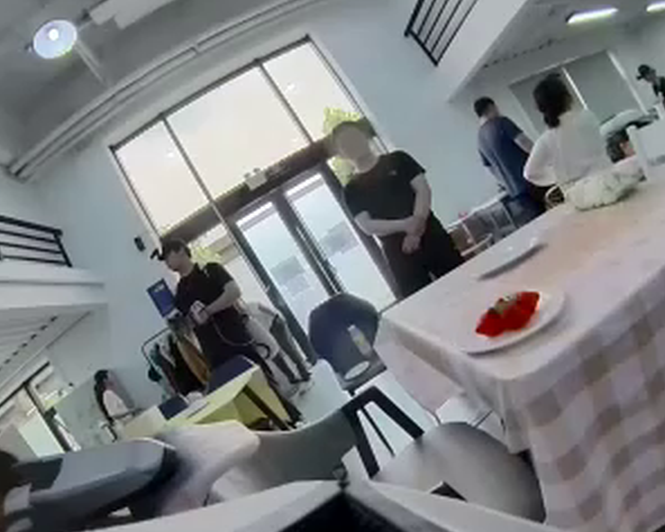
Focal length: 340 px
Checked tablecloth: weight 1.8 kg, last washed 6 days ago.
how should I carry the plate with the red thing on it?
Keep it level, move slowly
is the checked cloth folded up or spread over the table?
It's spread over the table and hangs down the side.
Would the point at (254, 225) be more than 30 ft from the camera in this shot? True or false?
False
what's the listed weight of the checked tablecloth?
The checked tablecloth is listed at 1.8 kg.
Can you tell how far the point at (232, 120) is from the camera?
15.8 ft
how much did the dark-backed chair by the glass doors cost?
Can't tell from a photo
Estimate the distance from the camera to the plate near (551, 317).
1.1 ft
